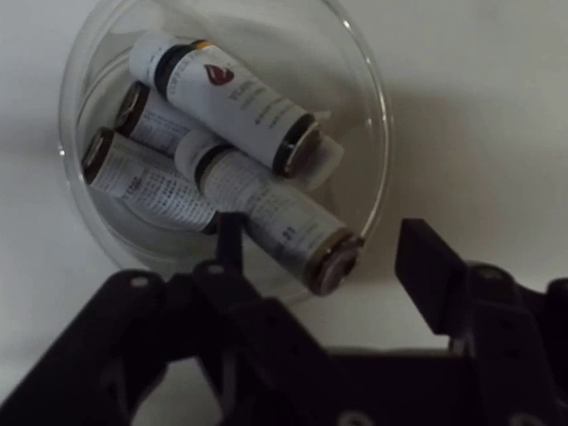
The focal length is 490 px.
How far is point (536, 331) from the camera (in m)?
0.10
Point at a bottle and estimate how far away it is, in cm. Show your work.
Position in the image: (203, 83)
Endpoints: (138, 39), (311, 154)
Apparent span = sqrt((311 - 138)^2 + (154 - 39)^2) = 208 px
Physical span ≈ 8.1 cm
Depth = focal length * physical span / apparent span = 490 * 8.1 / 208 = 19.1 cm
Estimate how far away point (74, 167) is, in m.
0.21
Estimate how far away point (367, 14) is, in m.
0.29
